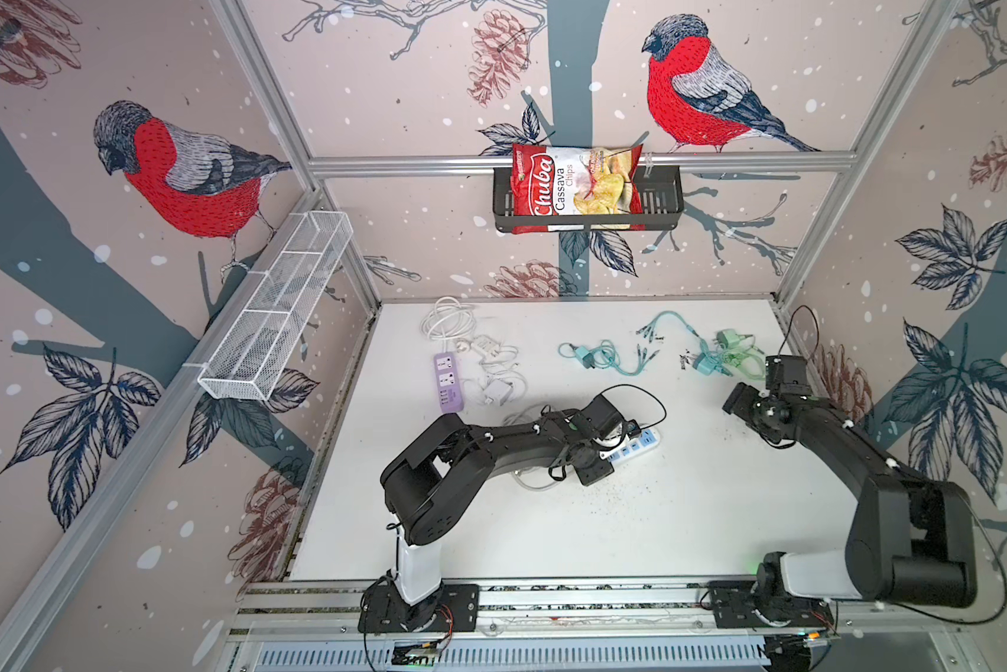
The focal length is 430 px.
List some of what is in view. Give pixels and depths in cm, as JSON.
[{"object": "teal multi-head charging cable", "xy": [648, 331], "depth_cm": 116.3}, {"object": "white charger adapter with cable", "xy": [503, 383], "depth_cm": 103.4}, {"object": "white coiled charger cable", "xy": [454, 320], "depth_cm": 118.7}, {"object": "red cassava chips bag", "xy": [546, 180], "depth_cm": 90.7}]
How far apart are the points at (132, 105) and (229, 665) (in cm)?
86.3
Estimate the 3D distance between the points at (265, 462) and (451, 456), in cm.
52.6
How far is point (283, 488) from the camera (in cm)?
87.6
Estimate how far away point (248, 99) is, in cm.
81.0
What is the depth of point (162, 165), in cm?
63.6
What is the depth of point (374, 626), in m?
0.720
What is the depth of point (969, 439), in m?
0.710
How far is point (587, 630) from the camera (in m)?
0.727
